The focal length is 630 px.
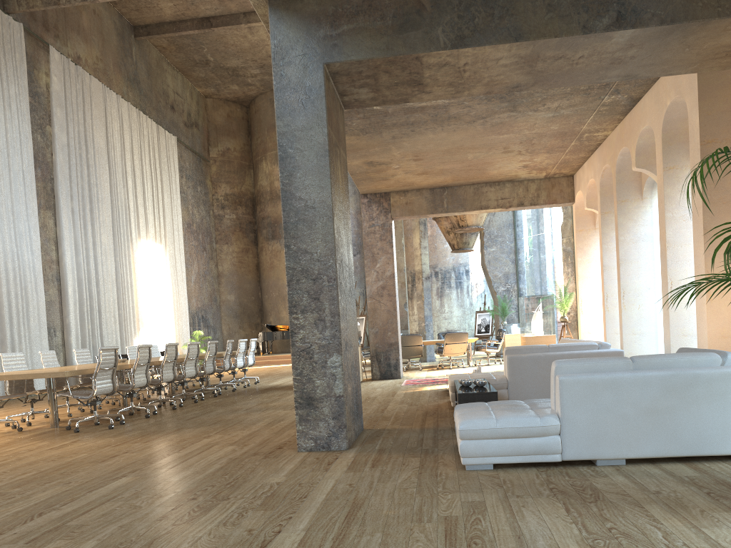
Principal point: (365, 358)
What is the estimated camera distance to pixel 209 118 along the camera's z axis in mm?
27178

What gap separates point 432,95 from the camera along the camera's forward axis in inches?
241

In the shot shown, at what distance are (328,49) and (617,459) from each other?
3958 millimetres

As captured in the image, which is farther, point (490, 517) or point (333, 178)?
point (333, 178)

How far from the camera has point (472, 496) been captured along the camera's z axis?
367 cm

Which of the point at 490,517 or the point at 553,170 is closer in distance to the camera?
the point at 490,517

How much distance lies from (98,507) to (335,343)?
226 centimetres

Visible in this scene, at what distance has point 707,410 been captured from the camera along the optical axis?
13.5 feet

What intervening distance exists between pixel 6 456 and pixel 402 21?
17.8 ft

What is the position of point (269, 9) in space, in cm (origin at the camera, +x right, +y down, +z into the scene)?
(-81, -294, 528)

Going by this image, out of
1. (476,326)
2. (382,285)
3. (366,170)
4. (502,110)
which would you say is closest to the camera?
(502,110)

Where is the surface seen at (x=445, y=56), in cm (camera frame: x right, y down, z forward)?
(67, -253, 525)

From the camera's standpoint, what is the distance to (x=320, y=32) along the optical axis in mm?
5239

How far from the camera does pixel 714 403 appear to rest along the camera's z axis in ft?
13.5

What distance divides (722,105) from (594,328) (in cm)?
643

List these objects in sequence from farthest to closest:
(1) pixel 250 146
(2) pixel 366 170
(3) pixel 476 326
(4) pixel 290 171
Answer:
(1) pixel 250 146
(3) pixel 476 326
(2) pixel 366 170
(4) pixel 290 171

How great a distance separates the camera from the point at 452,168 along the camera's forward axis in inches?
443

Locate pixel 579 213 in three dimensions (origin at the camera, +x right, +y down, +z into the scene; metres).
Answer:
(4.26, -2.89, 12.50)

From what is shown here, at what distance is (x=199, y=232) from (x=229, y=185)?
337 centimetres

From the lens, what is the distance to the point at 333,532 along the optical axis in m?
3.15

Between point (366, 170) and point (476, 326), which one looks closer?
point (366, 170)

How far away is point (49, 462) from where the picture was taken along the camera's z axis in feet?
18.7

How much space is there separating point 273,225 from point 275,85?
22360 mm
